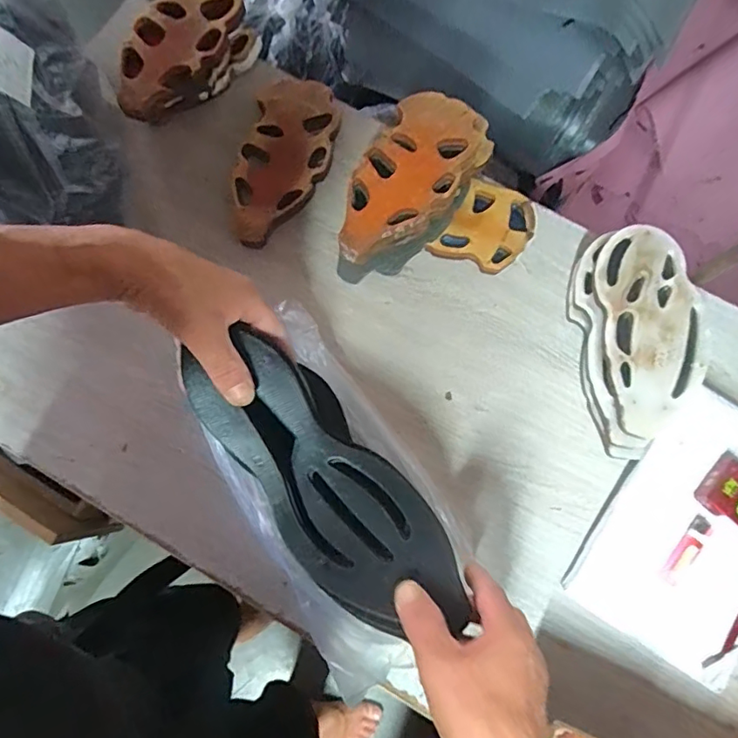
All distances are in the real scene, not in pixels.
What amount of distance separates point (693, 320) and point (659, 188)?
89.1cm

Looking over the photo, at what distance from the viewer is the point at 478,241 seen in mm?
648

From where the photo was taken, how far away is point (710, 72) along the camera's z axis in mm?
1261

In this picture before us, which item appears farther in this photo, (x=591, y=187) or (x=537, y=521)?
(x=591, y=187)

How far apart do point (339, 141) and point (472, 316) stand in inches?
11.04

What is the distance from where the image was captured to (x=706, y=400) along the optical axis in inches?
24.00

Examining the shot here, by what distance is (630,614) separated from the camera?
576 mm

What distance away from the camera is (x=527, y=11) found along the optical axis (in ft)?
3.195

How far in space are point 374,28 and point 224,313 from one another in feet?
3.469

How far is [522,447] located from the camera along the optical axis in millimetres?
621

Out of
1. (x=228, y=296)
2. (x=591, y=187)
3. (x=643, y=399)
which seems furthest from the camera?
(x=591, y=187)

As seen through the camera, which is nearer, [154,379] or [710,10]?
[154,379]

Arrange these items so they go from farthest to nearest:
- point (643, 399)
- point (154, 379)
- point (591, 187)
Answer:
point (591, 187), point (154, 379), point (643, 399)

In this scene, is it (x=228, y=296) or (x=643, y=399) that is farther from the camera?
(x=643, y=399)

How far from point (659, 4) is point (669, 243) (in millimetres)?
635

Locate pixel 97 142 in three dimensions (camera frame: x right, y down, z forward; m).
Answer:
(-0.272, -0.226, 0.542)

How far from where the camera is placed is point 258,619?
1173mm

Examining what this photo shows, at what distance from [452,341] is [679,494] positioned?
301 millimetres

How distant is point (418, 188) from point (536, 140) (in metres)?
0.779

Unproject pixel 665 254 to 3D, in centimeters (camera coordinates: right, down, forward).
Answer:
(32.5, -12.6, 59.5)

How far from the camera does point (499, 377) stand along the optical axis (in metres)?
0.638

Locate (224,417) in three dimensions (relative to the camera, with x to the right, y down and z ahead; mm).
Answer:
(-112, 37, 419)

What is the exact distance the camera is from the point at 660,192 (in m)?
1.308
